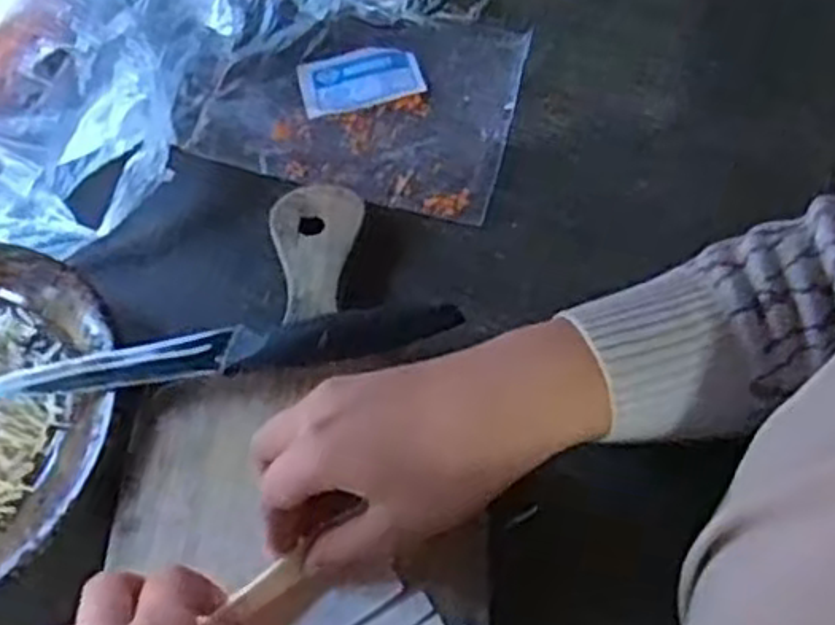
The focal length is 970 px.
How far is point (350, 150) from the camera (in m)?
0.55
